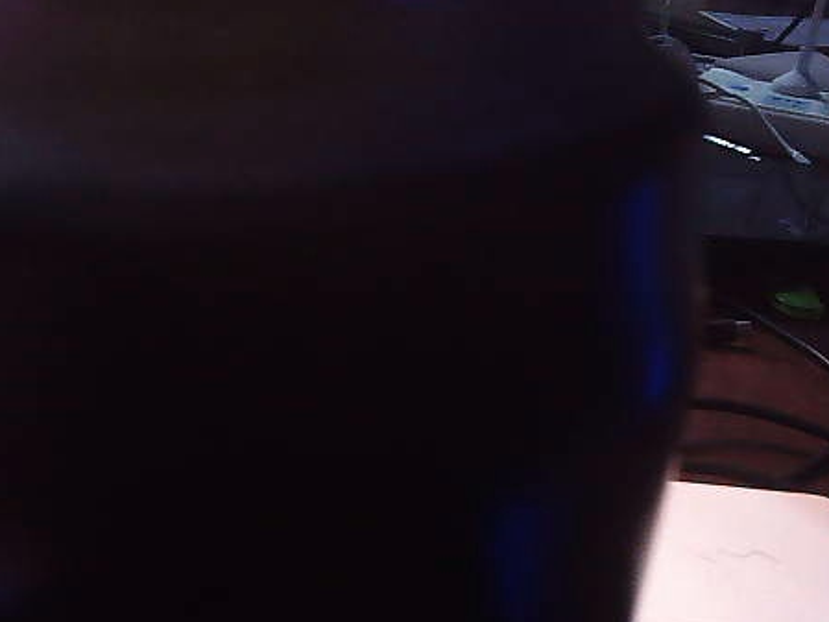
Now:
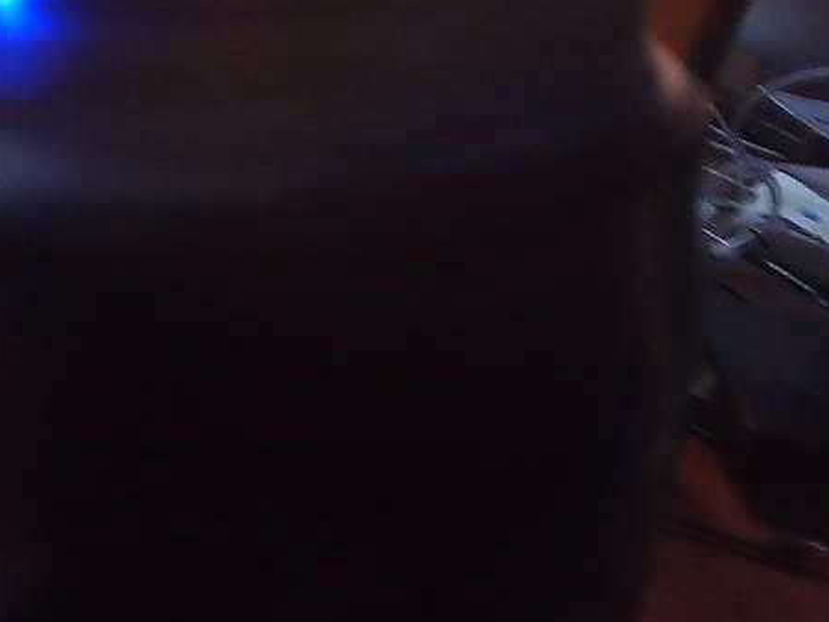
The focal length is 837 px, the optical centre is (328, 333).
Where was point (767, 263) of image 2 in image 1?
[701, 135]
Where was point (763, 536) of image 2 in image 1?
[691, 326]
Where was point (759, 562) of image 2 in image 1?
[687, 344]
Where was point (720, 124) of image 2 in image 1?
[656, 41]
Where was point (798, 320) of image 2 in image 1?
[718, 158]
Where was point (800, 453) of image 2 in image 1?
[716, 248]
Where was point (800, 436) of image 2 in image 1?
[713, 233]
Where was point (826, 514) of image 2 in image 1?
[754, 303]
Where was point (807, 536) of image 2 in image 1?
[735, 321]
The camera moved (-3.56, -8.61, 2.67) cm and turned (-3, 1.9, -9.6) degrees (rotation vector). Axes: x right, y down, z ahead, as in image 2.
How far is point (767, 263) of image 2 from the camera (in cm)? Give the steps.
In image 1: (701, 135)
Lens distortion: small
Without the rotation = (701, 135) rotated by (3, -1.9, 9.6) degrees = (704, 155)
Shift in y = 155 - 263 = -108 px
Pixels from centre = 155 - 333 = -178 px
Depth = (focal length * move down - pixels from centre * move ahead) / shift = (837 * (-8.61) - (-178) * 2.67) / (-108) = (-7206.57 - (-475.26)) / (-108) = -6731.31 / (-108) = 62.3 cm
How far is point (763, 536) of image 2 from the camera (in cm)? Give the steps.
In image 1: (691, 326)
Lens distortion: small
Without the rotation = (691, 326) rotated by (3, -1.9, 9.6) degrees = (658, 340)
Shift in y = 340 - 536 = -196 px
Pixels from centre = 340 - 333 = 7 px
Depth = (focal length * move down - pixels from centre * move ahead) / shift = (837 * (-8.61) - 7 * 2.67) / (-196) = (-7206.57 - 18.69) / (-196) = -7225.26 / (-196) = 36.9 cm
